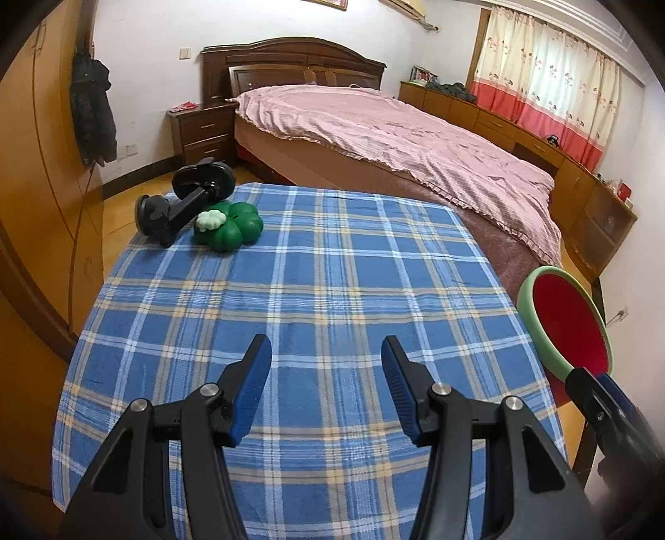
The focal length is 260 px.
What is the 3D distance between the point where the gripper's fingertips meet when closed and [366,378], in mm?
107

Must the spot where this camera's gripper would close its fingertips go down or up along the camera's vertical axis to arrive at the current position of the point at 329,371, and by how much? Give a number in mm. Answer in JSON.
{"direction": "down", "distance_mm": 51}

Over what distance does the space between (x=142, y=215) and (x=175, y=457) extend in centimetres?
29.6

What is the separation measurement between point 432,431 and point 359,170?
0.99 m

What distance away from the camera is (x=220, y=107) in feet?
4.29

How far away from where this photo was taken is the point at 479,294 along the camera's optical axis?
0.30 meters

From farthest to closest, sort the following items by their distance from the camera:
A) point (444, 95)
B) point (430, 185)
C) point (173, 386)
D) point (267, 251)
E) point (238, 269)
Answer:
point (444, 95) > point (430, 185) > point (267, 251) > point (238, 269) > point (173, 386)

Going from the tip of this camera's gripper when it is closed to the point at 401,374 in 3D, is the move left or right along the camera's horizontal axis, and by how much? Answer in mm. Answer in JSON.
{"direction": "right", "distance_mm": 27}

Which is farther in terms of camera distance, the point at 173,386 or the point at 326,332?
the point at 326,332

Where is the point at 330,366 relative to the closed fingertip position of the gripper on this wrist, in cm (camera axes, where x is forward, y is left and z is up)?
(8.8, -0.1, -4.8)

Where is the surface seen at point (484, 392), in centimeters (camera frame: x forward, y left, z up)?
(20.6, -15.8, -12.0)

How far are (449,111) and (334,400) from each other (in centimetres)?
338.6

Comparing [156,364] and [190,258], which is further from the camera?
[190,258]

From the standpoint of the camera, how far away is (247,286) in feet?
0.89

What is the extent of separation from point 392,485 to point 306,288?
0.21m

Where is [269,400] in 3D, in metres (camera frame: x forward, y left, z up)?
(0.190, 0.050, -0.104)

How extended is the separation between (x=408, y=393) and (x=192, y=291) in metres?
0.26

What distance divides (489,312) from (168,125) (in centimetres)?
212.2

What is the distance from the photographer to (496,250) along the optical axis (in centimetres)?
67.4

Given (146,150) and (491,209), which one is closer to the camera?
(491,209)

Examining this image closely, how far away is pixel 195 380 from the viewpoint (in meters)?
0.19

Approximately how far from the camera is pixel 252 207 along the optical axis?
0.34 metres

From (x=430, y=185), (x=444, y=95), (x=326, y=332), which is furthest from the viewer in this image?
(x=444, y=95)

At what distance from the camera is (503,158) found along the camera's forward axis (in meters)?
1.26

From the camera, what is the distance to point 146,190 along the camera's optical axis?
1.41 m

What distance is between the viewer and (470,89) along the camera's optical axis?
2243 mm

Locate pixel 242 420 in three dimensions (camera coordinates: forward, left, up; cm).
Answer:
(7.0, 2.8, -4.7)
